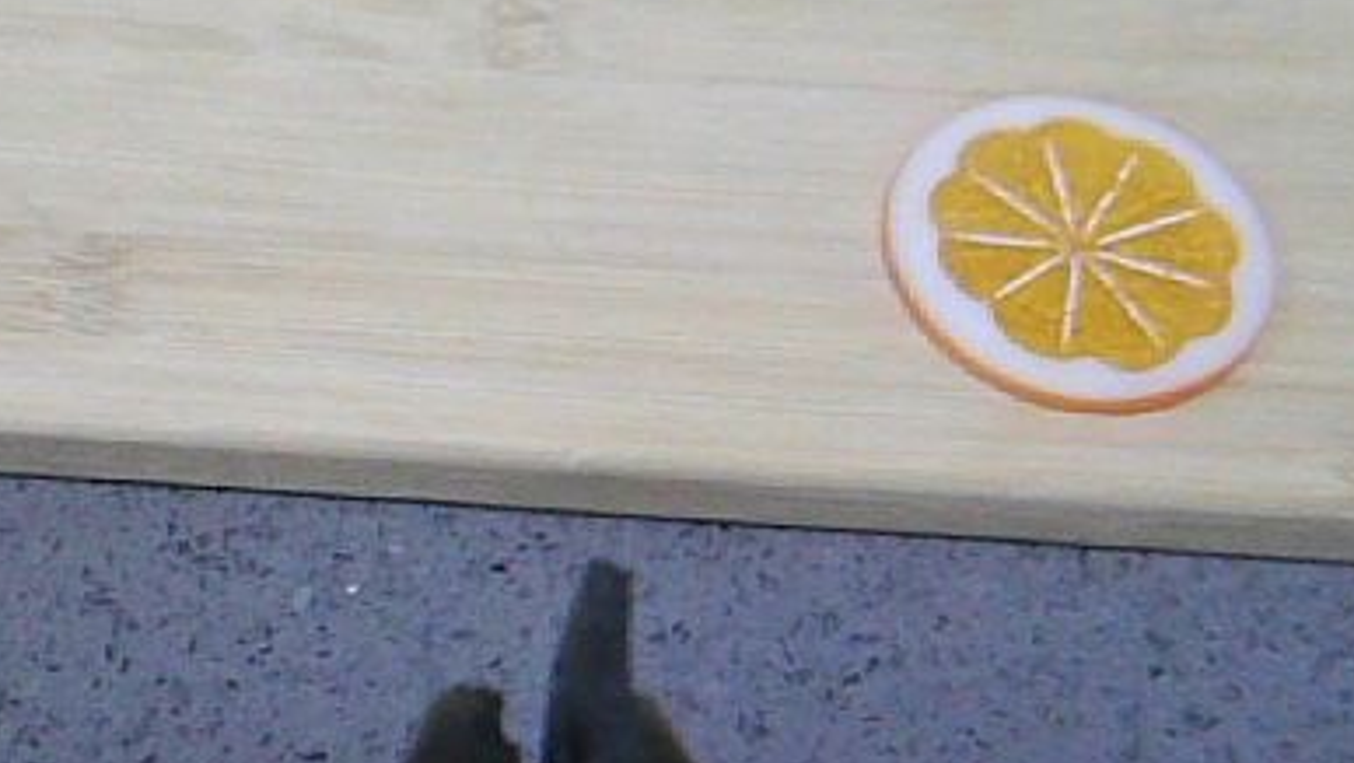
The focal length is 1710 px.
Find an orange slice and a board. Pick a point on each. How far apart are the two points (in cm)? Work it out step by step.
Orange slice: pixel (1075, 250), depth ~ 26.1 cm
Board: pixel (407, 75), depth ~ 28.2 cm
Gap in the image plane ~ 10.8 cm
Depth gap = 28.2 - 26.1 = 2.1 cm
Straight-line distance = sqrt(gap in the image plane**2 + depth gap**2) = sqrt(10.8**2 + 2.1**2) = 11.0 cm
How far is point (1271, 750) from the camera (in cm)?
24.2
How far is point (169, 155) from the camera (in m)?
0.27
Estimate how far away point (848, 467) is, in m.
0.25
